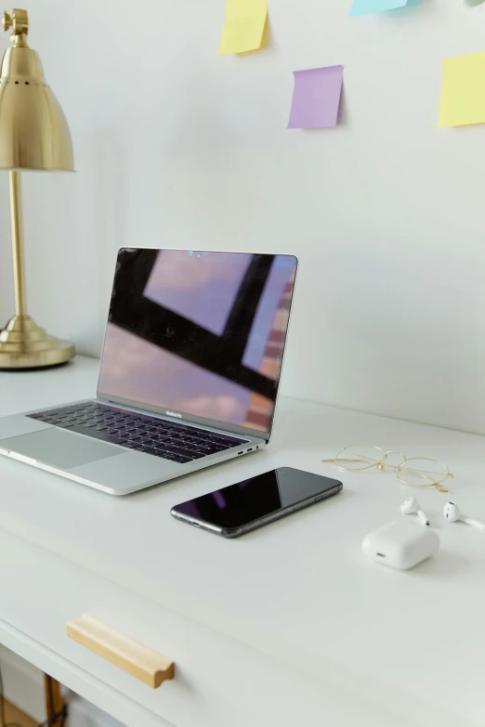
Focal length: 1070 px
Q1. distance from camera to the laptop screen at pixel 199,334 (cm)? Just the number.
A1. 121.6

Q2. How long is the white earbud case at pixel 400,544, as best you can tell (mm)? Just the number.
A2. 62

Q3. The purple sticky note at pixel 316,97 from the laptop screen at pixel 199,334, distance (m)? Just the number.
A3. 0.320

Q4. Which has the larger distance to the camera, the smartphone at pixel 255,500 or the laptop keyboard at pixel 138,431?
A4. laptop keyboard

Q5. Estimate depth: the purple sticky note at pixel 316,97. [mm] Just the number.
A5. 1274

